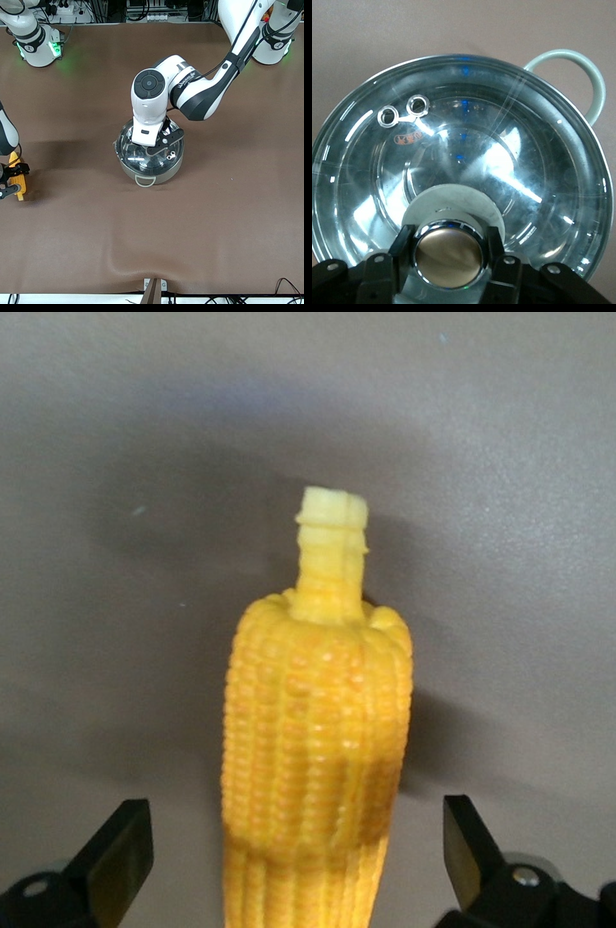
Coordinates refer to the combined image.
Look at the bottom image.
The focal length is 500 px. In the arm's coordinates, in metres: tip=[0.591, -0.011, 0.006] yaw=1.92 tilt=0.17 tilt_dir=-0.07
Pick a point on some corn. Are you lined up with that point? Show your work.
Corn: pixel (316, 722)
Spot straight below the gripper: (299, 803)
Gap right in the image ~ 0.010 m
Gap up in the image ~ 0.045 m
Image right, in the arm's axes = (cos(yaw), sin(yaw)) = (cos(1.92), sin(1.92)) = (-0.342, 0.940)
Image up, in the arm's axes = (-sin(yaw), cos(yaw)) = (-0.940, -0.342)
Move = gap right * image right + gap up * image up = 0.010 * (-0.342, 0.940) + 0.045 * (-0.940, -0.342) = (-0.046, -0.006) m
Goal = tip + move = (0.591, -0.011) + (-0.046, -0.006) = (0.545, -0.017) m
Distance to move = sqrt((-0.046)**2 + (-0.006)**2) = 0.046 m
Lined up (within 0.02 m)? 0.046 >= 0.02, so no
